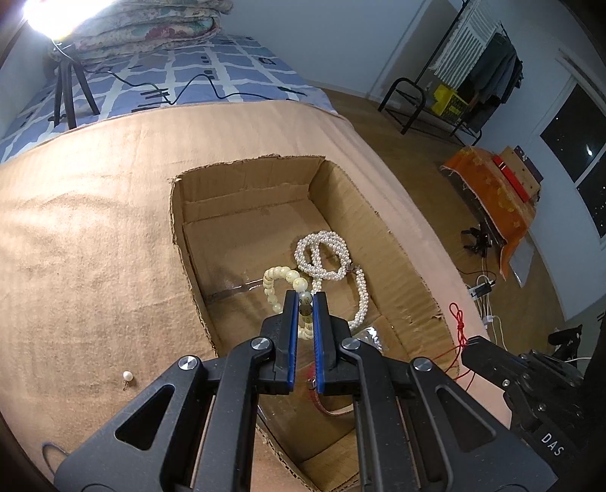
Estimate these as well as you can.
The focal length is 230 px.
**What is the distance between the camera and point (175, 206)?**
Roughly 15.8 centimetres.

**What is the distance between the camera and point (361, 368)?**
Roughly 6.7 centimetres.

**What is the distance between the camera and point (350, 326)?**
Roughly 20.4 centimetres.

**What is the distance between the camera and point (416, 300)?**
Roughly 19.9 centimetres.

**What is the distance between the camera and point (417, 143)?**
Roughly 152.0 centimetres.

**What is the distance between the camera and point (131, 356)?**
Roughly 13.3 centimetres.

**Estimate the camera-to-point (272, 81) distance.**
Roughly 54.1 centimetres.

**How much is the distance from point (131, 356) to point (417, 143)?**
Roughly 189.6 centimetres.

